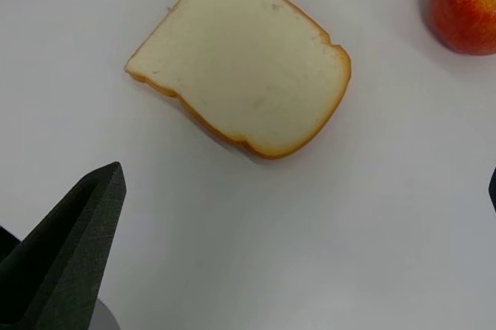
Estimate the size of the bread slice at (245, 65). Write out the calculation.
Real span ≈ 13.2 cm
Edge pixels: (172, 9), (323, 125)
Span in pixels = √((323 − 172)² + (125 − 9)²) = 190 px
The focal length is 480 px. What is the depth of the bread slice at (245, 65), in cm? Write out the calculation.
Depth = focal length × real span / span in pixels = 480 × 13.2 / 190 = 33.3 cm
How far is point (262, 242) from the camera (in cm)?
33.9
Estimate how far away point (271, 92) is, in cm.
32.9
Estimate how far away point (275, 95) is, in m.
0.329
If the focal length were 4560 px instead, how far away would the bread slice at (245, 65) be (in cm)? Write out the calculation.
Depth = focal length × real span / span in pixels = 4560 × 13.2 / 190 = 316.8 cm
